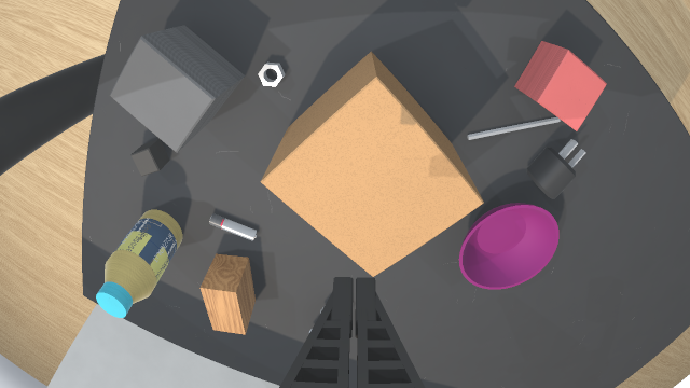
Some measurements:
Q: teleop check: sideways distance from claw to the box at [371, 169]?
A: 0.8 centimetres to the right
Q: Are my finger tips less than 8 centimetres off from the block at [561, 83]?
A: No
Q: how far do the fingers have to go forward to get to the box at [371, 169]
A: ~6.9 centimetres
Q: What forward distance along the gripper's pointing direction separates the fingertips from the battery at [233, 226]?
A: ~14.9 centimetres
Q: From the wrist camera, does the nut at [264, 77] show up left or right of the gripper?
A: Left
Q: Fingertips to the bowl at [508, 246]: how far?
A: ~23.7 centimetres
